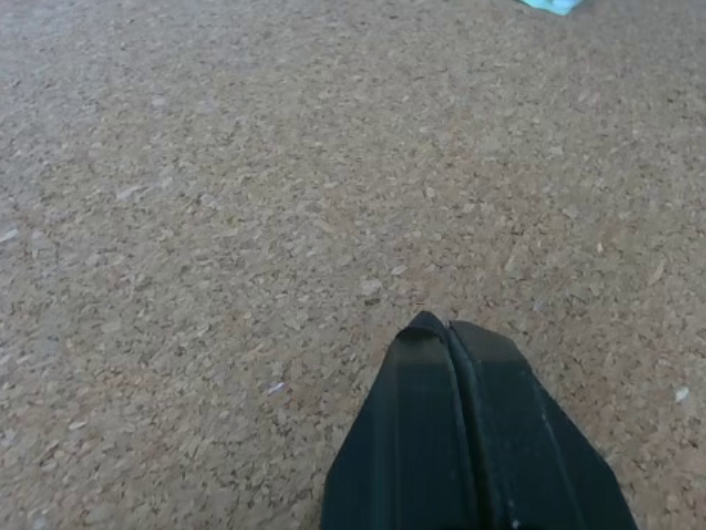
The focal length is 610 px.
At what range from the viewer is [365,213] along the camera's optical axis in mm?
130

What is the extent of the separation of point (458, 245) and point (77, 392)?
2.96 inches

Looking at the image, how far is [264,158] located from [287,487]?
8.1 cm

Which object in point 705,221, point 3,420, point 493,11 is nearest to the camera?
point 3,420

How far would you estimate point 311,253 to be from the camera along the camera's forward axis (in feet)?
0.403

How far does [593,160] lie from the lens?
0.140 m

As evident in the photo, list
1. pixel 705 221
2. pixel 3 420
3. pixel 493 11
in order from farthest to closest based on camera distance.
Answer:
pixel 493 11
pixel 705 221
pixel 3 420

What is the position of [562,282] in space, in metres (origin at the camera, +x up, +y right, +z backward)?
(-0.003, 0.041, -0.115)

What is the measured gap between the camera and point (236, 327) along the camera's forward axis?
11.1cm

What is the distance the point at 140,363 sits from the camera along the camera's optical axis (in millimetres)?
106

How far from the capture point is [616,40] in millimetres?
178

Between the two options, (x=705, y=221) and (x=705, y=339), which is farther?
(x=705, y=221)

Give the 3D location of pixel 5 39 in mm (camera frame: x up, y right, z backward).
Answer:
(68, -104, -189)

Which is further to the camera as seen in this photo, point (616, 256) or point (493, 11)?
point (493, 11)

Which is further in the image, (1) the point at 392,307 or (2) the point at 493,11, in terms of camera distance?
(2) the point at 493,11

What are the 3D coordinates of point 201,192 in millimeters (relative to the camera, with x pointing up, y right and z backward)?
(16, -34, -137)

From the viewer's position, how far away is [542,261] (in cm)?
11.9

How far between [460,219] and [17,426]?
0.294 ft

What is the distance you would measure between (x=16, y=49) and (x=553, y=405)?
18.4 cm

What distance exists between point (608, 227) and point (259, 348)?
0.076 meters

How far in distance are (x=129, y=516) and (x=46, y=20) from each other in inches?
6.66

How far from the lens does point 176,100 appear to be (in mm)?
162

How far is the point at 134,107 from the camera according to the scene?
161mm
